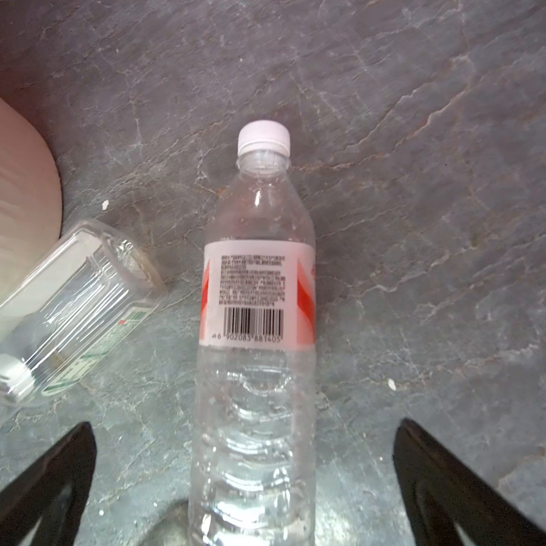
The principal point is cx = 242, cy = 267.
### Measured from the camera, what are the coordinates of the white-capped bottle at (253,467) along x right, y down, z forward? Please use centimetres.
(0.6, 8.8, 14.2)

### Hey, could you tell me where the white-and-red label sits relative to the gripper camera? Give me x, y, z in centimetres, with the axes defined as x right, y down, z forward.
(0.9, 0.5, 14.7)

